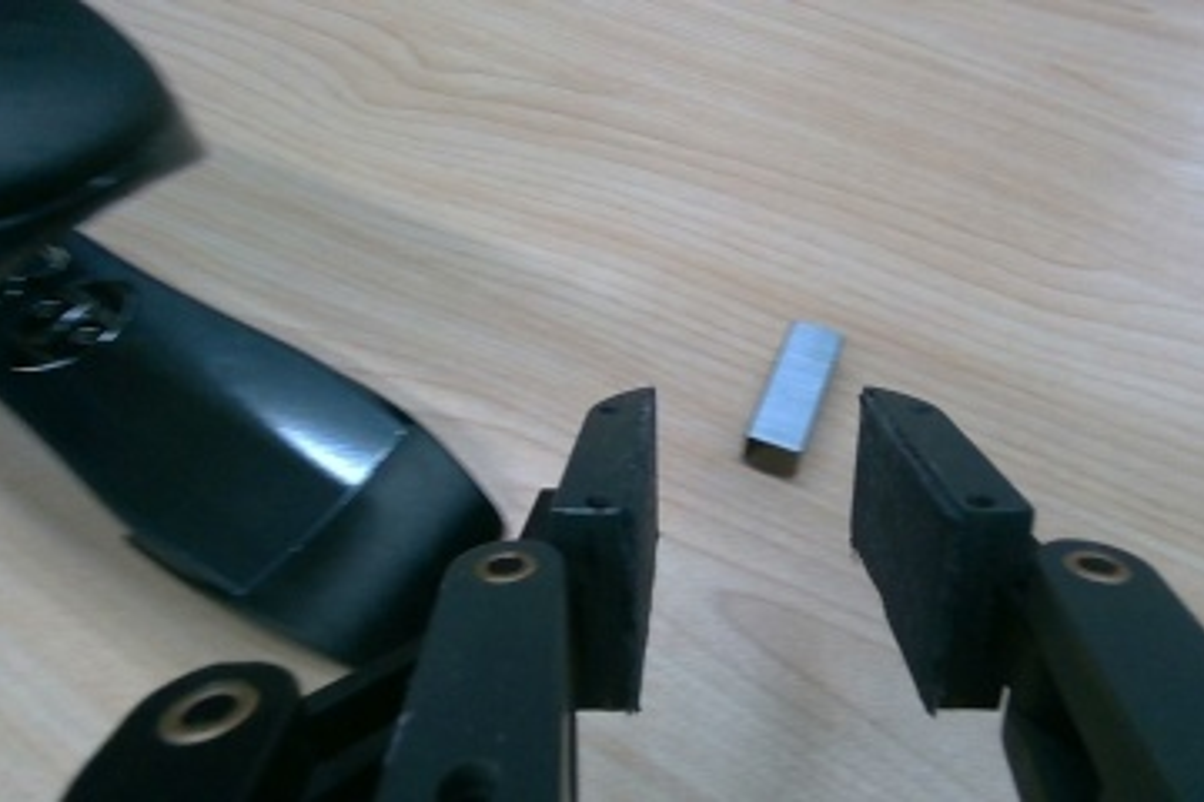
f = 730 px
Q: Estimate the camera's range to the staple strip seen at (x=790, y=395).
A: 16.0 cm
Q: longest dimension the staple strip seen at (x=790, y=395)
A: 3.6 cm
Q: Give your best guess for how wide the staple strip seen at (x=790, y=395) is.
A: 1.2 cm
